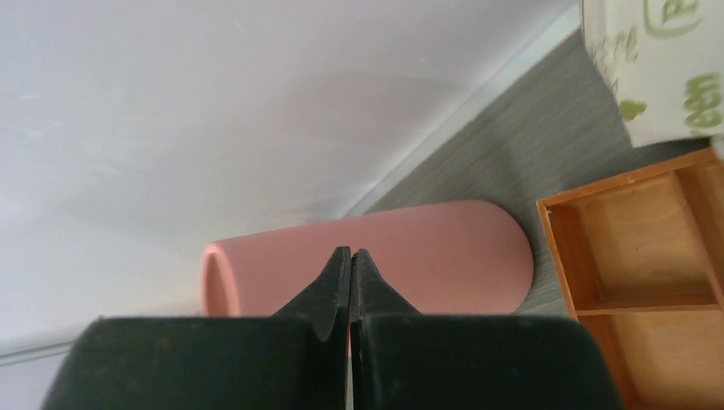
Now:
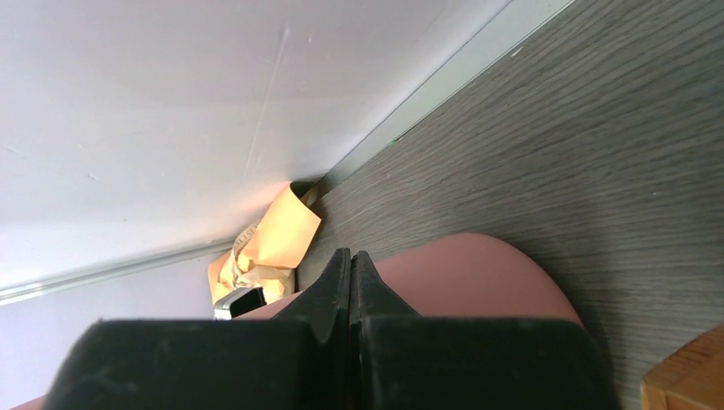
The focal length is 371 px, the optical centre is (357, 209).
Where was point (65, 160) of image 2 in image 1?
[227, 164]
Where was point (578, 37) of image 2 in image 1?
[497, 109]
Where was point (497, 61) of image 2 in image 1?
[464, 124]
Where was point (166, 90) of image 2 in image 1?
[315, 123]
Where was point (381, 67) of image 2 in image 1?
[406, 129]
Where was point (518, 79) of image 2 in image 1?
[475, 129]
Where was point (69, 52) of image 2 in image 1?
[304, 95]
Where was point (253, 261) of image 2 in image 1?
hidden
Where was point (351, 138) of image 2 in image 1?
[368, 185]
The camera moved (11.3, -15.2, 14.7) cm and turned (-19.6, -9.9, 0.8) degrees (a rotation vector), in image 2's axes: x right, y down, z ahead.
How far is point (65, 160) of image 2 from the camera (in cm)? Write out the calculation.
Same point in image 1: (227, 164)
Lens distortion: small
Without the rotation = (227, 164) rotated by (19.6, 9.9, -0.8) degrees = (285, 31)
Disparity in x = 285 − 65 = 220 px
Pixels from centre = 285 − 357 = -72 px
Depth = (focal length × move right − pixels from centre × move ahead) ÷ disparity = (371 × 11.3 − (-72) × 14.7) ÷ 220 = (4192.3 − (-1058.4)) ÷ 220 = 5250.7 ÷ 220 = 23.9 cm
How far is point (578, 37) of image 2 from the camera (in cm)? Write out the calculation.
Same point in image 1: (497, 109)
Lens distortion: small
Without the rotation = (497, 109) rotated by (19.6, 9.9, -0.8) degrees = (610, -71)
Disparity in y = -71 − 37 = -108 px
Pixels from centre = -71 − 209 = -280 px
Depth = (focal length × move down − pixels from centre × move ahead) ÷ disparity = (371 × (-15.2) − (-280) × 14.7) ÷ (-108) = (-5639.2 − (-4116)) ÷ (-108) = -1523.2 ÷ (-108) = 14.1 cm
